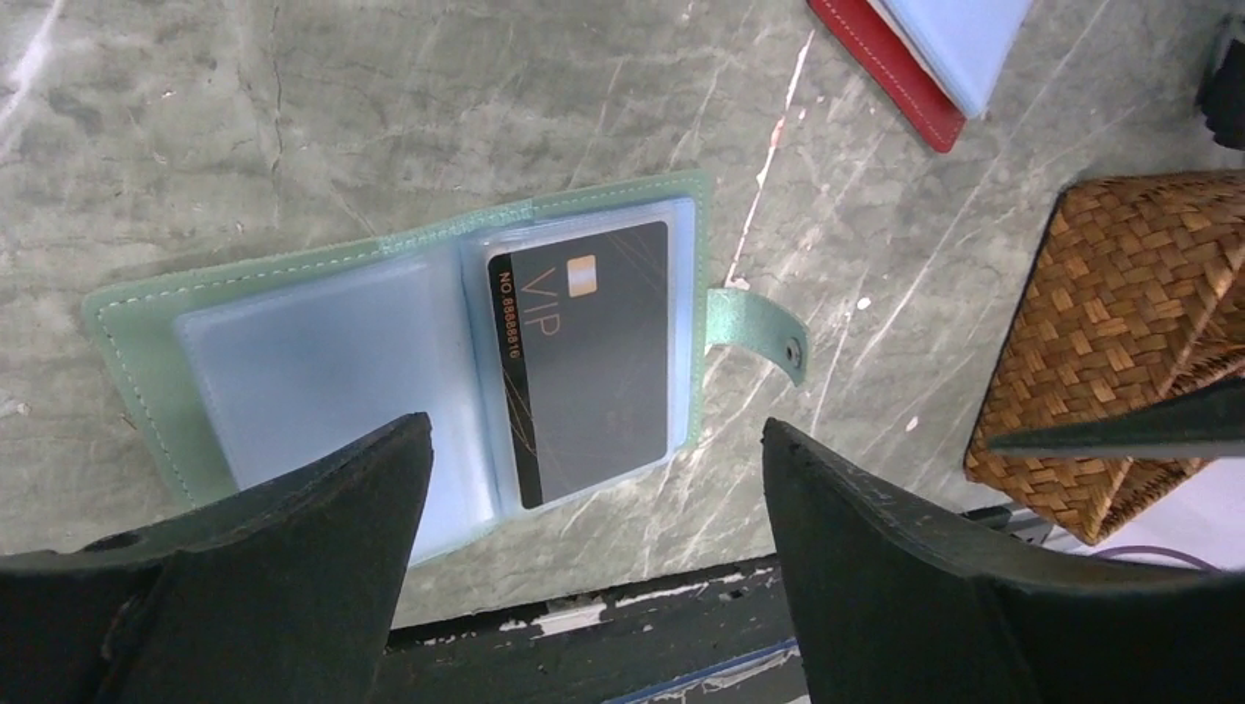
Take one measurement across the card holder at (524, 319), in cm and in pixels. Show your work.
True size ~ 17.9 cm
Edge pixels: (151, 447), (789, 315)
Size in the image = sqrt((789 - 151)**2 + (447 - 315)**2) = 652 px
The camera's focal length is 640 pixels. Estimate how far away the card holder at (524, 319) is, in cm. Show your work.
Depth = focal length * true size / size in the image = 640 * 17.9 / 652 = 17.6 cm
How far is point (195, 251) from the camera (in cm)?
13.6
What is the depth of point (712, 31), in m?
0.183
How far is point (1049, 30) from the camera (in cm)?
27.0
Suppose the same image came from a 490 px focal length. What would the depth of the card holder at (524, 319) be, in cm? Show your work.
Depth = focal length * true size / size in the image = 490 * 17.9 / 652 = 13.5 cm
